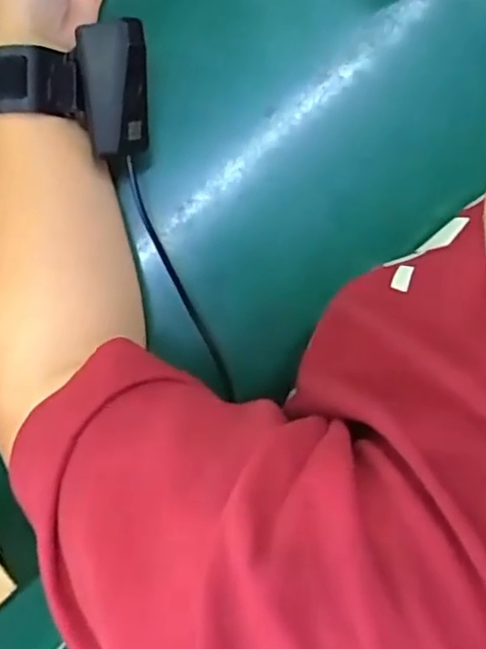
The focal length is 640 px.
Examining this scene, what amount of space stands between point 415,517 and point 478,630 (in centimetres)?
2.8

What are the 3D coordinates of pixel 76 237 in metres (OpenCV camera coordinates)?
(-0.085, -0.046, 0.322)

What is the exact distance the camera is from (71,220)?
1.053ft

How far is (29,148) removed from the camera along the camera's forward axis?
308mm

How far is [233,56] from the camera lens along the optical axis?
1.379 ft

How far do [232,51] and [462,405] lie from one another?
30.6cm

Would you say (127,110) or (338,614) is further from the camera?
(127,110)

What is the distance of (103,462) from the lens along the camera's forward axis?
0.782 feet

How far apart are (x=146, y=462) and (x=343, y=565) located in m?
0.082

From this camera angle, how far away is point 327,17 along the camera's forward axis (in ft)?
1.319

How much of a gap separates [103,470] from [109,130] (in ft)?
0.539

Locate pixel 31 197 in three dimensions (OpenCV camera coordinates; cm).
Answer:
(-10.6, -6.4, 31.0)

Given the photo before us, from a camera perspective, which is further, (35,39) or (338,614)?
(35,39)

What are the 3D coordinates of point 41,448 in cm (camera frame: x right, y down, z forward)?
(-8.2, 4.6, 27.8)

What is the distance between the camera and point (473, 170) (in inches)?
15.26

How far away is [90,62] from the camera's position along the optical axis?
30.3 cm

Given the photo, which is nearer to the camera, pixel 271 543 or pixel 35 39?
pixel 271 543

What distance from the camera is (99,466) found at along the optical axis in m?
0.238

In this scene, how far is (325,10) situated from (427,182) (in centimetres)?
13.5

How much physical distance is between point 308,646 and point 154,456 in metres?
0.087

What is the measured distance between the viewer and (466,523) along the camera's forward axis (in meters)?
0.172
